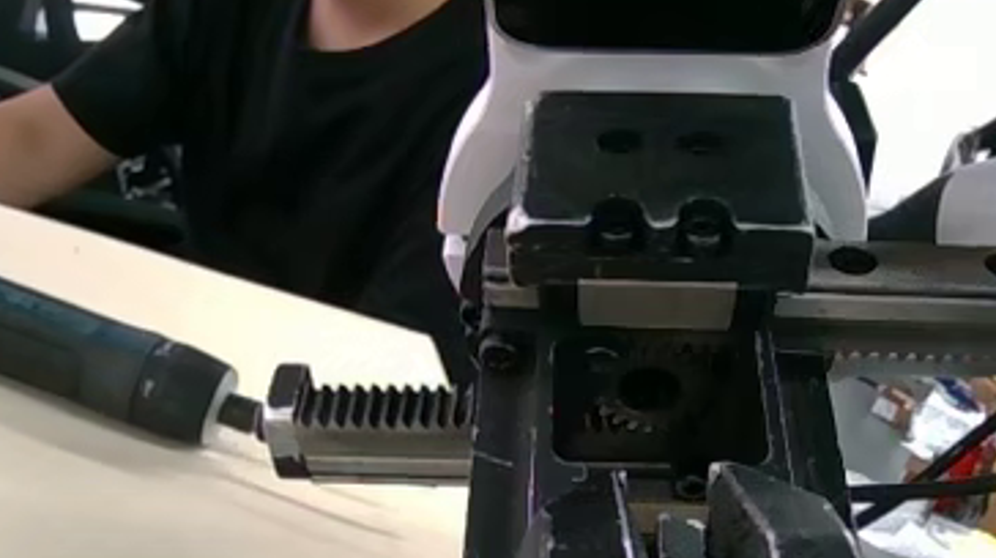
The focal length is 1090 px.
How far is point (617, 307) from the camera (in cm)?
13.0
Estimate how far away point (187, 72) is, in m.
0.919
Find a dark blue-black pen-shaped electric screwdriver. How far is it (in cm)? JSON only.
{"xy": [6, 332], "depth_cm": 44.0}
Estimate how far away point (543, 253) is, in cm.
12.4
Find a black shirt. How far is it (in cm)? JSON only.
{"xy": [296, 88], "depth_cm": 88.6}
